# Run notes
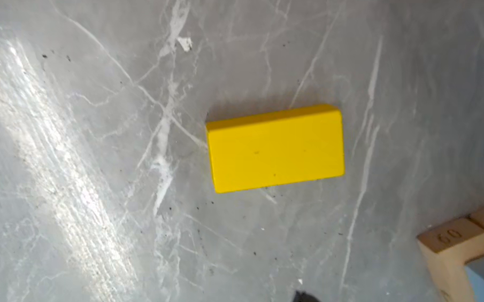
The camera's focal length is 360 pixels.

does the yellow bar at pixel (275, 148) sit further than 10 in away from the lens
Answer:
no
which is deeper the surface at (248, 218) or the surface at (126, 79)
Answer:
the surface at (248, 218)
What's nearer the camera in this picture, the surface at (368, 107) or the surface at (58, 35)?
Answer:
the surface at (58, 35)
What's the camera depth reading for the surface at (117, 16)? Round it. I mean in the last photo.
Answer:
6 in
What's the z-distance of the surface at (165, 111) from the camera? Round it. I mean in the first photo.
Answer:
7 in
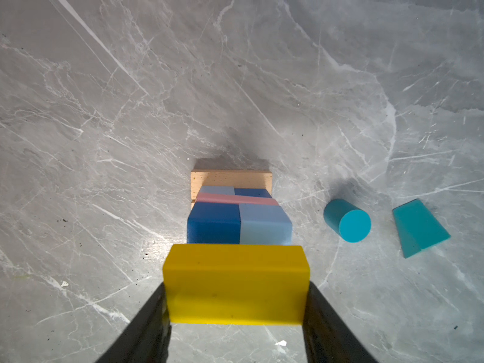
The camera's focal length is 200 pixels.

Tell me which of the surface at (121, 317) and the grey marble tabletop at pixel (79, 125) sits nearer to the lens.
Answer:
the grey marble tabletop at pixel (79, 125)
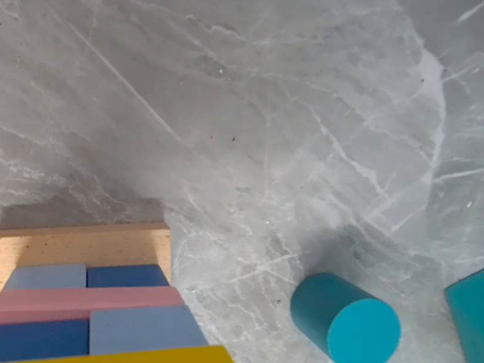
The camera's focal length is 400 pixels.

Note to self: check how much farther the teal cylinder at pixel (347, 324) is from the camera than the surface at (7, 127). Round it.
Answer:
1 in
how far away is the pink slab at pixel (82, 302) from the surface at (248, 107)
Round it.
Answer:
4 in
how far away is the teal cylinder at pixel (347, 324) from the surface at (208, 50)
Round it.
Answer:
5 in
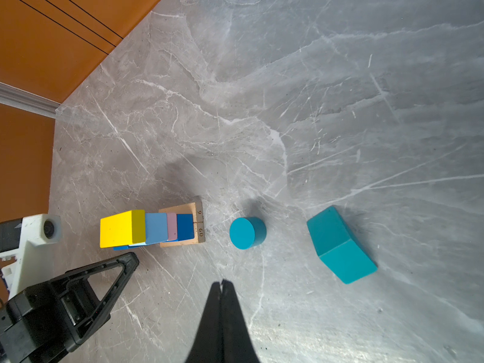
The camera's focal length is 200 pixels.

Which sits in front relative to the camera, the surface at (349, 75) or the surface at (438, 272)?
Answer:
the surface at (438, 272)
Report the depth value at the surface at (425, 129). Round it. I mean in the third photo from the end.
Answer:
8 in
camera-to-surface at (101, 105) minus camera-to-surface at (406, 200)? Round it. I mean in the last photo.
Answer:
11 in
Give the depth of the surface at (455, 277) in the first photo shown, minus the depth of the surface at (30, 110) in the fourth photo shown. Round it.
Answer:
-15 in
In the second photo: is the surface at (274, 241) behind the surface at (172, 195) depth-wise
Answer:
no
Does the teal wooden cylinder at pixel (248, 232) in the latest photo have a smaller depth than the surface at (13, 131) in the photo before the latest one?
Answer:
no
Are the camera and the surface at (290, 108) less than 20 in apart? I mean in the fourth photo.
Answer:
yes
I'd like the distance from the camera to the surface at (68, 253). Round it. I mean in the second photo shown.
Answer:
8 in
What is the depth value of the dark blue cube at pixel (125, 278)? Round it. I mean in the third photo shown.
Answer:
6 in
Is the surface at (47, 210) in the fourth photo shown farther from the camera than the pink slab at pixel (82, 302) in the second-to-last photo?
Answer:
yes
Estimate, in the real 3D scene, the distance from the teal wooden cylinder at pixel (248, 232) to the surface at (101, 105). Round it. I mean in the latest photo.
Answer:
19 in
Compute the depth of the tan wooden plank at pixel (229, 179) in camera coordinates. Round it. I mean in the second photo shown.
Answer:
7 in
